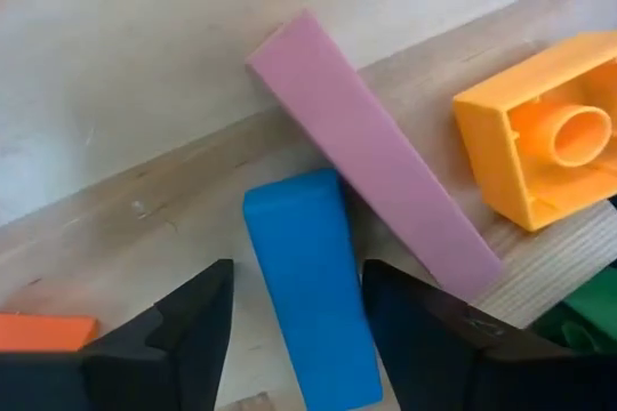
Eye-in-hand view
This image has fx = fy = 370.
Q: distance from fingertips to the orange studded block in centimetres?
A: 7.2 cm.
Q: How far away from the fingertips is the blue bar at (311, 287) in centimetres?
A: 1.3 cm.
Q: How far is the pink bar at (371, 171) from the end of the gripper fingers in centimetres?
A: 4.0 cm.
